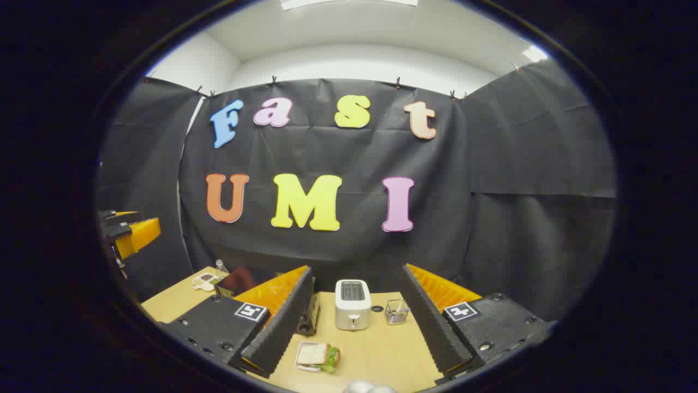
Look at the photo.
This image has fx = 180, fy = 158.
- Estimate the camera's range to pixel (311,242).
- 86.2 cm.
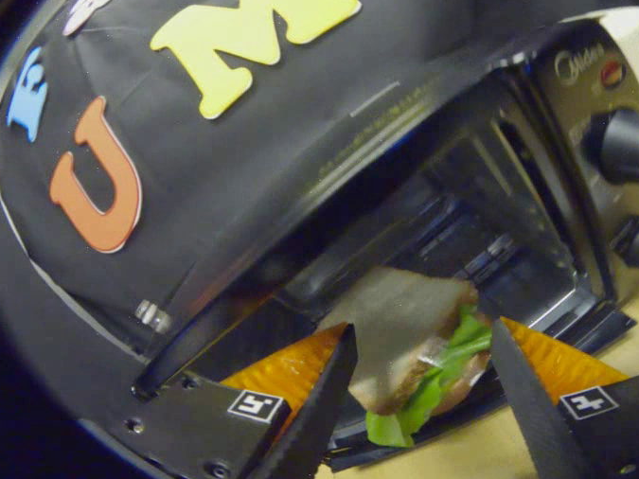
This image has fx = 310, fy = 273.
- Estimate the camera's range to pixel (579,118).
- 6.9 cm.
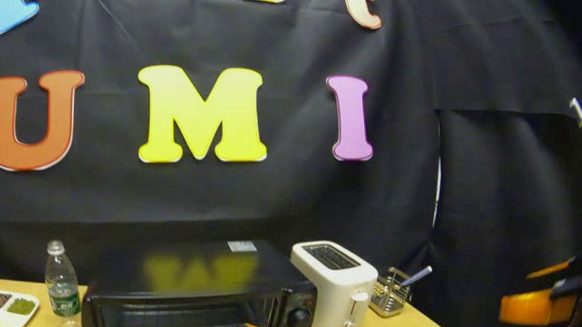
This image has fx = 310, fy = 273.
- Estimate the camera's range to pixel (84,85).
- 59.4 cm.
